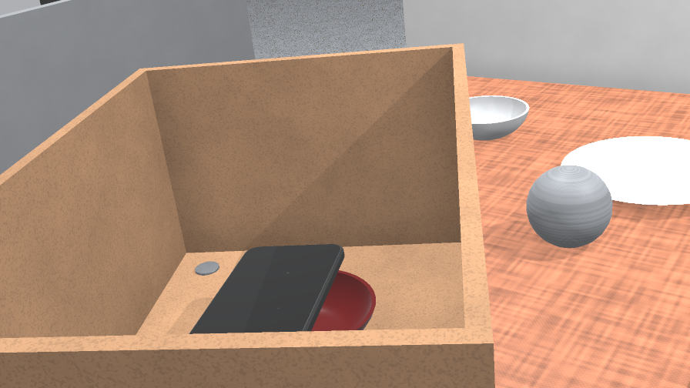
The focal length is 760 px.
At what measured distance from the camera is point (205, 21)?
1236mm

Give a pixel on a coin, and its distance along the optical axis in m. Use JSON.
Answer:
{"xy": [207, 268], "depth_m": 0.641}

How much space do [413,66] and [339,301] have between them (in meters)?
0.19

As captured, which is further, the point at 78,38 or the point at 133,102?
the point at 78,38

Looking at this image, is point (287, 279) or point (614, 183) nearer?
point (287, 279)

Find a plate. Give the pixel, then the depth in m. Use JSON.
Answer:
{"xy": [639, 168], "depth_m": 0.732}

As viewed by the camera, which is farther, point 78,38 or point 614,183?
point 78,38

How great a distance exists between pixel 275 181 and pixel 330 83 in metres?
0.10

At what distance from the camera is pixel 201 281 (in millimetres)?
626

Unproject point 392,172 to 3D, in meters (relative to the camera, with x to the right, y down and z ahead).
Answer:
(0.039, -0.017, 0.619)

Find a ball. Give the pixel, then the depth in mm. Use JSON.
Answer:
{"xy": [569, 206], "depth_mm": 579}

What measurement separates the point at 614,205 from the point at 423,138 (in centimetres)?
20.0

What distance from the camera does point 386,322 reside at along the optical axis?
0.54 meters

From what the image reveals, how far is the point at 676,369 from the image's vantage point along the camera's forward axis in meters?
0.47

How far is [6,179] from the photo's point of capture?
41.3 cm

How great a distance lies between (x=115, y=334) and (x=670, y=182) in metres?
0.50

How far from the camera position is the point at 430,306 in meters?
0.56

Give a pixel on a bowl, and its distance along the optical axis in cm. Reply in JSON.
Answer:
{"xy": [496, 112], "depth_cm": 89.5}

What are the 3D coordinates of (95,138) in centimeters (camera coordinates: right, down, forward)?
(-17.0, -3.8, 51.6)

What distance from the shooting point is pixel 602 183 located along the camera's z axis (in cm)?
59.3

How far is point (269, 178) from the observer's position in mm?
634
